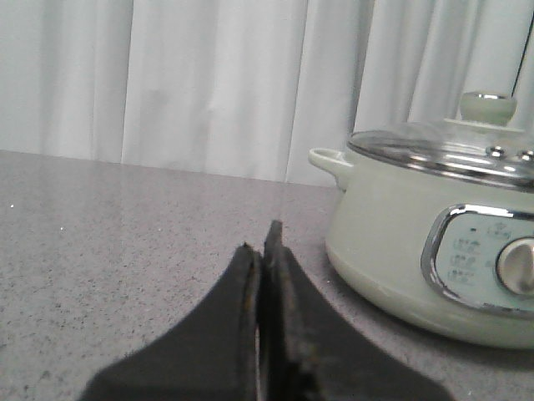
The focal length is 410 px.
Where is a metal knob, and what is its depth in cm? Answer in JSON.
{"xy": [516, 258], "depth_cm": 28.0}
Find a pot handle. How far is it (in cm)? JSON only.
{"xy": [330, 160], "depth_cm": 37.8}
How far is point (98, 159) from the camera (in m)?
0.789
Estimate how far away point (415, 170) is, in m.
0.312
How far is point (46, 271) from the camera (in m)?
0.366
